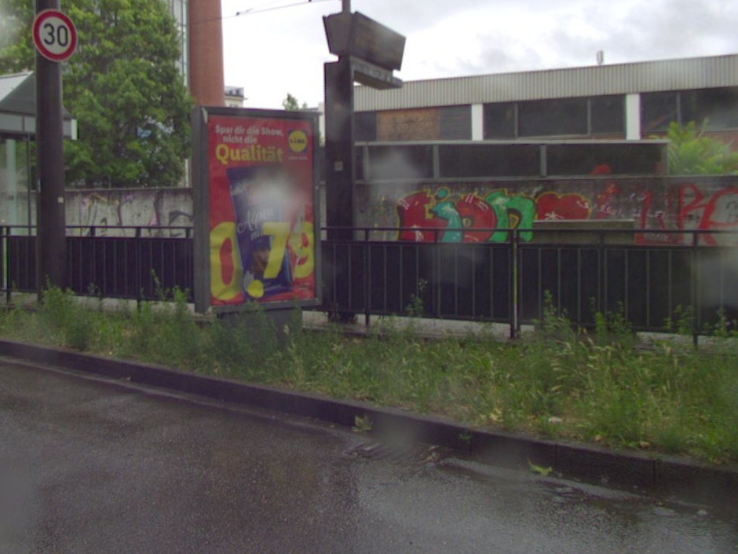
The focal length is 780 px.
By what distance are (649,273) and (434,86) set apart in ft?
57.3

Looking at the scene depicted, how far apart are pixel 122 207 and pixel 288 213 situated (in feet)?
45.5

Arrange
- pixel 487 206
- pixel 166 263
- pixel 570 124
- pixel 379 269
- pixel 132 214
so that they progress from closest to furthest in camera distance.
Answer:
pixel 379 269, pixel 166 263, pixel 487 206, pixel 132 214, pixel 570 124

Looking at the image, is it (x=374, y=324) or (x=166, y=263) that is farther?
(x=166, y=263)

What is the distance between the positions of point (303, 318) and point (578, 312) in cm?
241

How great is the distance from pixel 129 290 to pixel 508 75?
16.9 meters

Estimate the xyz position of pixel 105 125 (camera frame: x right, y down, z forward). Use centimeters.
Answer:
(-1043, -583, 2966)

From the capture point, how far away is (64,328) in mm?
8096

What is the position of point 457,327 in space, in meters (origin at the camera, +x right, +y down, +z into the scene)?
(0.82, 0.47, 8.07)

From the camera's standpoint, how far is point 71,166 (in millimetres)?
28945

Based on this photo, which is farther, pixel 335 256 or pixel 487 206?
pixel 487 206

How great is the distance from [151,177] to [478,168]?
63.4ft

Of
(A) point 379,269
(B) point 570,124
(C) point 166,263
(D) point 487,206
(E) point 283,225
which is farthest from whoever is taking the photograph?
(B) point 570,124

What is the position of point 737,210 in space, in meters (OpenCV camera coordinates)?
(7.07, -1.34, 16.94)

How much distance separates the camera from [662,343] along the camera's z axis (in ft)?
23.7

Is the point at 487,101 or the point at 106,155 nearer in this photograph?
the point at 487,101

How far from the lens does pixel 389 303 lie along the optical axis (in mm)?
7895

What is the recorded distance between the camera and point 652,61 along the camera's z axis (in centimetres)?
2232

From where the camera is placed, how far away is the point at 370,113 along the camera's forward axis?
24.4 m

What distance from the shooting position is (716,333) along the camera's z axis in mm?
7054

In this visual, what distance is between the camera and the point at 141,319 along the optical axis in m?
7.44

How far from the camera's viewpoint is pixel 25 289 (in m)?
9.33

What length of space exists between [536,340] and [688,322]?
118 cm
